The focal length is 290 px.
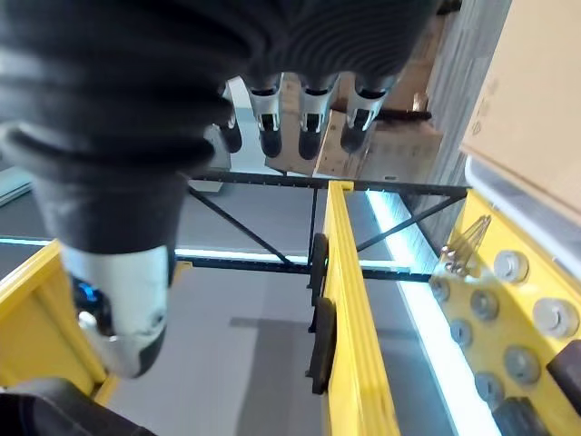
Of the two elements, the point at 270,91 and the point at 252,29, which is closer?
the point at 252,29

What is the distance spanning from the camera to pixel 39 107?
62 mm

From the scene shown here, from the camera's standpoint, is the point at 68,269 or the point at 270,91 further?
the point at 270,91

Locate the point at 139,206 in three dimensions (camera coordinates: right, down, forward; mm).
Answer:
(-39, -7, 80)

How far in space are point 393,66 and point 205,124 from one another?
6.5 cm

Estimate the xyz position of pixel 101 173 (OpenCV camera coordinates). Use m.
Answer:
(-0.043, -0.014, 0.069)

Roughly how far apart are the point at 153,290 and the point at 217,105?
0.069m

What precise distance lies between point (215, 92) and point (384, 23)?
52 mm

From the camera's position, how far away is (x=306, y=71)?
9.3 centimetres

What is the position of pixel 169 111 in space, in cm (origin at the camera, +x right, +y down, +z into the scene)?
(-2.6, -2.9, 6.8)

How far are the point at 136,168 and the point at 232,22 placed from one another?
41 millimetres

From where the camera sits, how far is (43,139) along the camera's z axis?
67mm

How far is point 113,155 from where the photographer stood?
68mm

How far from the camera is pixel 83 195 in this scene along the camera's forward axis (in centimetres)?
7.4

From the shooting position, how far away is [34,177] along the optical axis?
0.073 m

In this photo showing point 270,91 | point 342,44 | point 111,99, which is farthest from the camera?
point 270,91

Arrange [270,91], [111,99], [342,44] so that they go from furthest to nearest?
1. [270,91]
2. [342,44]
3. [111,99]

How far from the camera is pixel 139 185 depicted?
0.075 metres

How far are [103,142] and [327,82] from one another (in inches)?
5.51

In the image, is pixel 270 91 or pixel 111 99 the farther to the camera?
pixel 270 91

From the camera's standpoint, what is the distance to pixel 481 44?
115.9 cm

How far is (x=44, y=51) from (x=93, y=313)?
0.084m

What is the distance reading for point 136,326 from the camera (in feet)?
0.364
